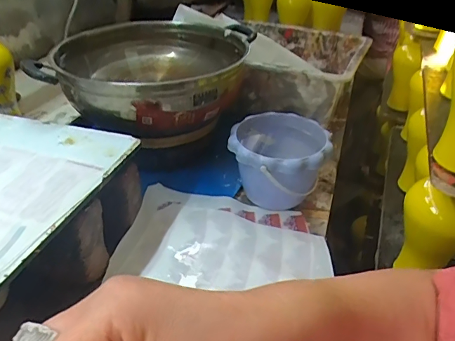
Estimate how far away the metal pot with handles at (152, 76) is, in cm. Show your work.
Edge pixels: (19, 65), (244, 65)
Actual size ≈ 43.2 cm
Size in pixels = 244 - 19 = 225 px
Focal length ≈ 410 px
Depth = focal length × actual size / size in pixels = 410 × 43.2 / 225 = 78.7 cm
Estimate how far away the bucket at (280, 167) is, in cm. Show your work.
Edge pixels: (227, 148), (332, 148)
Actual size ≈ 18.6 cm
Size in pixels = 332 - 227 = 105 px
Depth = focal length × actual size / size in pixels = 410 × 18.6 / 105 = 72.6 cm
